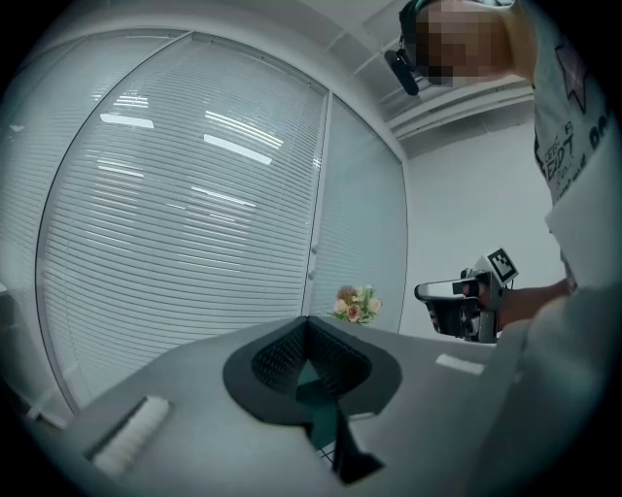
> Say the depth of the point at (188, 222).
about 37.7 cm
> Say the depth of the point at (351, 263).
about 78.2 cm
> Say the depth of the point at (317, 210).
about 64.3 cm
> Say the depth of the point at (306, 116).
about 67.2 cm
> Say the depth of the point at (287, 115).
about 60.0 cm
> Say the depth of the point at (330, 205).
about 71.8 cm
